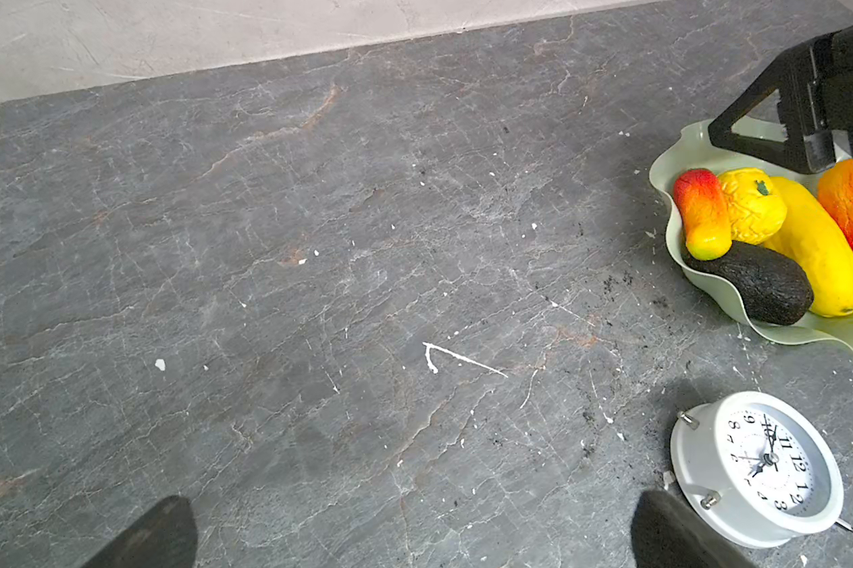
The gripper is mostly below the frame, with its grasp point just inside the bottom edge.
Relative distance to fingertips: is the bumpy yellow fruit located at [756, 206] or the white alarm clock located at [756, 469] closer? the white alarm clock
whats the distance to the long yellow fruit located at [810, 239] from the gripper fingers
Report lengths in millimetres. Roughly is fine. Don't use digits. four hundred thirty-eight millimetres
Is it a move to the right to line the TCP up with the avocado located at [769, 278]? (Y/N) Y
